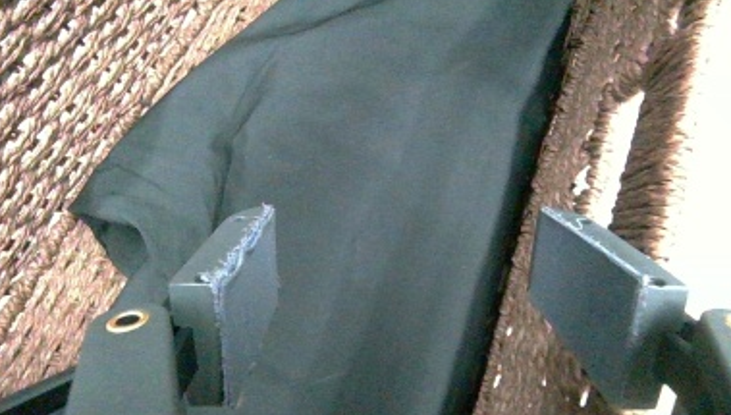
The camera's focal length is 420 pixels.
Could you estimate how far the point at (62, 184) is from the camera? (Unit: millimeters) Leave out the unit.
235
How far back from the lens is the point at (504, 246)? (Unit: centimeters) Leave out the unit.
20.8
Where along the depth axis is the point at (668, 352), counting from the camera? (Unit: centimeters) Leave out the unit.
6.7
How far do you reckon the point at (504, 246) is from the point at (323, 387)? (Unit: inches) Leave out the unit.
4.3
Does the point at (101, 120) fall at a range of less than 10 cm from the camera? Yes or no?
no
